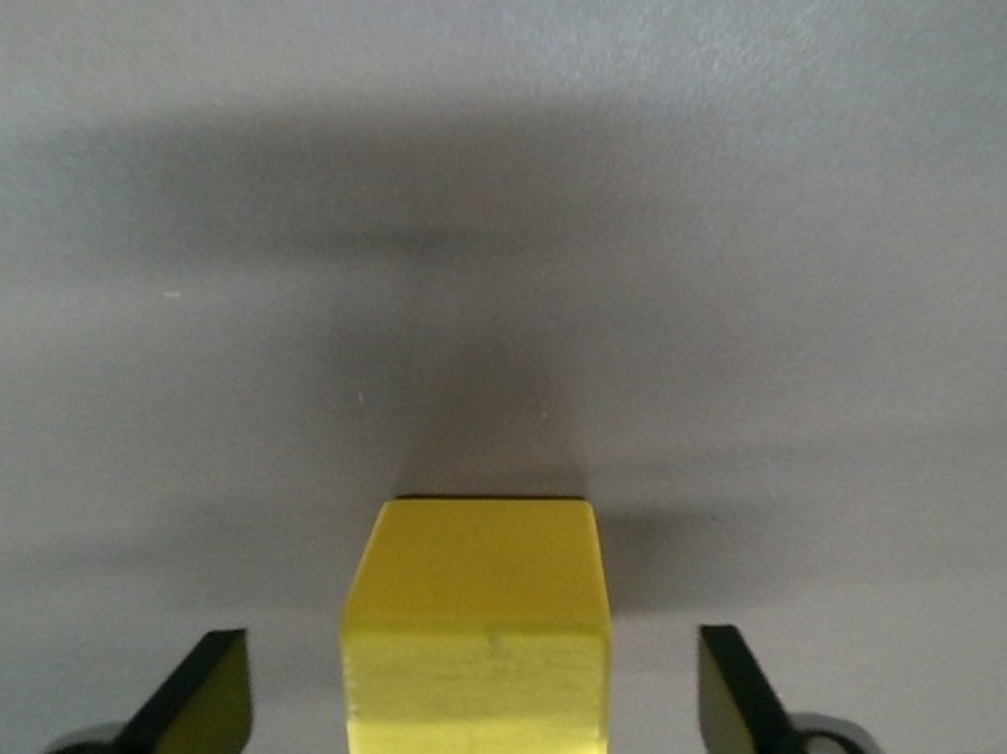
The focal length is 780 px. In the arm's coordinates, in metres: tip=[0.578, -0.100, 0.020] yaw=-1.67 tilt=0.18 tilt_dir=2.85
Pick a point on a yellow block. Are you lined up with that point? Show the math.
Yellow block: at (477, 607)
Spot straight below the gripper: (474, 642)
Error right in the image ≈ 0.002 m
Error up in the image ≈ 0.019 m
Image right, in the arm's axes = (cos(yaw), sin(yaw)) = (cos(-1.67), sin(-1.67)) = (-0.099, -0.995)
Image up, in the arm's axes = (-sin(yaw), cos(yaw)) = (0.995, -0.099)
Move = error right · image right + error up · image up = 0.002 · (-0.099, -0.995) + 0.019 · (0.995, -0.099) = (0.019, -0.004) m
New position = tip + move = (0.578, -0.100) + (0.019, -0.004) = (0.597, -0.104) m
Length of the move = √(0.019² + (-0.004)²) = 0.019 m
Lined up (within 0.02 m)? 0.019 < 0.02, so yes
